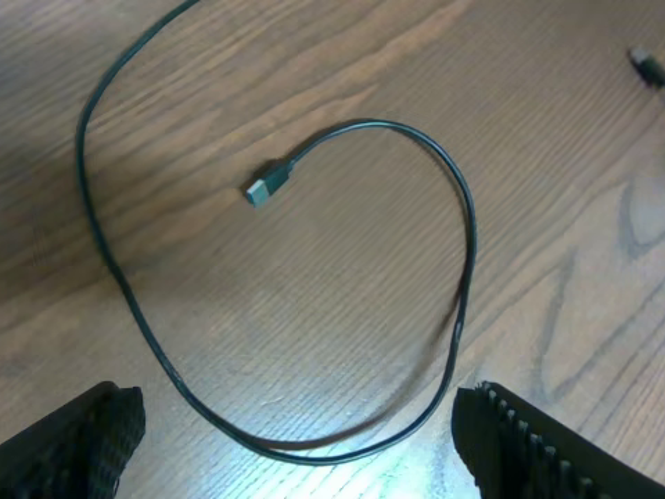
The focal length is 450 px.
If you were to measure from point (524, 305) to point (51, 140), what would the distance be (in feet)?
1.041

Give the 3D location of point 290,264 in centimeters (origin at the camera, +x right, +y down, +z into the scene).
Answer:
(-2.6, 0.9, 27.5)

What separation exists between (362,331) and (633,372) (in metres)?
0.200

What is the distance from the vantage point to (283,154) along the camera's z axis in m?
0.290

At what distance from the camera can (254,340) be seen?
25.9 cm

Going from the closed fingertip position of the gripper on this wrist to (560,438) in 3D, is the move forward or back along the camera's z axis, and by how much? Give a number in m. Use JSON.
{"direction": "back", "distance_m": 0.024}

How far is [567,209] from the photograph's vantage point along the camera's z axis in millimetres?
341

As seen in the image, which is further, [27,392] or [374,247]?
[374,247]

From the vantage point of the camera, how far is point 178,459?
0.234m

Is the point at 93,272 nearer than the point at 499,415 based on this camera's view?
No

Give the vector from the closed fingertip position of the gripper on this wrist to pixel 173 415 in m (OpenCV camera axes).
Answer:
(-0.079, 0.056, 0.144)

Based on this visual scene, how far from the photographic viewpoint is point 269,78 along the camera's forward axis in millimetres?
300

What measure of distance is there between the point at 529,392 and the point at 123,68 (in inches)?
13.10

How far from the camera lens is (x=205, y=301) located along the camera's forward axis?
10.10 inches

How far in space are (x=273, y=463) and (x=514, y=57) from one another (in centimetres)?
34.1

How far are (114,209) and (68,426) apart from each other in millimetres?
207

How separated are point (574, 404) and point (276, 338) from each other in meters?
0.204

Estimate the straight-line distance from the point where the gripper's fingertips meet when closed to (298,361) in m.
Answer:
0.172

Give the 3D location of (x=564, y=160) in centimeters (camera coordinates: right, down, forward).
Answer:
(17.4, -6.8, 35.1)

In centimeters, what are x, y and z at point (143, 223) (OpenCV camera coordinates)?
(-11.1, -1.5, 25.6)

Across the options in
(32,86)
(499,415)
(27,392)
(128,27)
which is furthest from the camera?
(128,27)

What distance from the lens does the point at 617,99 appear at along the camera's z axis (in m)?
0.380

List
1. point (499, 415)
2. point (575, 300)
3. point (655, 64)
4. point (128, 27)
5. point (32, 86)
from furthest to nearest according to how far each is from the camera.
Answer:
point (655, 64), point (575, 300), point (128, 27), point (32, 86), point (499, 415)

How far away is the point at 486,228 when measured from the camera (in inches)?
12.55

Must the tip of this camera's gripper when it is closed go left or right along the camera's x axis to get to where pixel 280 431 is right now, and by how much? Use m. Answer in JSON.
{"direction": "left", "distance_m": 0.022}

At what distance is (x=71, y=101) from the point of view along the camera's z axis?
26.0 centimetres

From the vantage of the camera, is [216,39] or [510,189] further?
[510,189]
